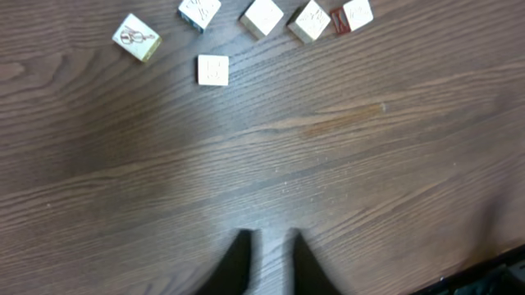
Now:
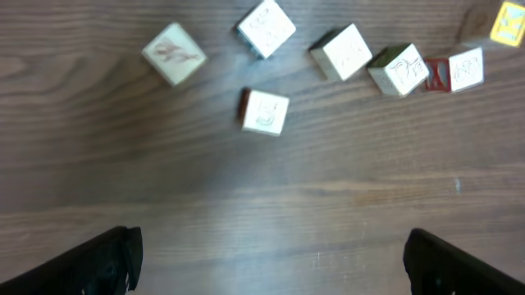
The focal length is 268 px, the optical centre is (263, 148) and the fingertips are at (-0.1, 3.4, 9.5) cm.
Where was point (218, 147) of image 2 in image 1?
[185, 107]
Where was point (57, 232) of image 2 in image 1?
[73, 198]
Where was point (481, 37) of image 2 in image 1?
out of view
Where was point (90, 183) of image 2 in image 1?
[91, 153]
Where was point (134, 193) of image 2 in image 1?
[127, 156]
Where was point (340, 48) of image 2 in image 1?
[258, 11]
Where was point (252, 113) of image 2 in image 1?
[203, 72]
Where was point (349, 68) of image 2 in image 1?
[269, 26]
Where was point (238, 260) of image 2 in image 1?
[221, 198]
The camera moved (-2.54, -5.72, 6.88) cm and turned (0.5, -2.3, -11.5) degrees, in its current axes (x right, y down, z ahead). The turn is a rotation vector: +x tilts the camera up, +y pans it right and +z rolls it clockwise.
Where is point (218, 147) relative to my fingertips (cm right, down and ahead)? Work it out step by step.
Same point in image 1: (185, 107)
Lens distortion: small
Corrected for the turn = (185, 107) rotated by (-0.5, 2.3, 11.5) degrees = (206, 96)
Parallax in y = 96 - 147 = -51 px
Pixels from centre = 96 - 148 = -52 px
Depth = (focal length * move down - pixels from centre * move ahead) / parallax = (268 * (-5.72) - (-52) * 6.88) / (-51) = (-1532.96 - (-357.76)) / (-51) = -1175.2 / (-51) = 23.0 cm
Right of the camera = (x - centre x) * depth / focal length = (218 - 263) * 23.0 / 268 = -3.9 cm
Down from the camera = (y - centre y) * depth / focal length = (147 - 148) * 23.0 / 268 = -0.1 cm
Offset = (right, down, depth) - fingertips = (-3.9, -0.1, 23.0) - (-0.1, 3.4, 9.5) = (-3.8, -3.5, 13.5) cm
Would the fingertips close on that exact spot? no
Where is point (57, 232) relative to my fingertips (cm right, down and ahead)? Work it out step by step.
Same point in image 1: (73, 198)
Lens distortion: small
Corrected for the turn = (73, 198) rotated by (-0.5, 2.3, 11.5) degrees = (82, 162)
Parallax in y = 162 - 232 = -70 px
Pixels from centre = 162 - 148 = 14 px
Depth = (focal length * move down - pixels from centre * move ahead) / parallax = (268 * (-5.72) - 14 * 6.88) / (-70) = (-1532.96 - 96.32) / (-70) = -1629.28 / (-70) = 23.3 cm
Right of the camera ≈ -18.3 cm
Down from the camera ≈ 7.4 cm
Offset = (right, down, depth) - fingertips = (-18.3, 7.4, 23.3) - (-0.1, 3.4, 9.5) = (-18.2, 4.0, 13.8) cm
Would the fingertips close on that exact spot? no
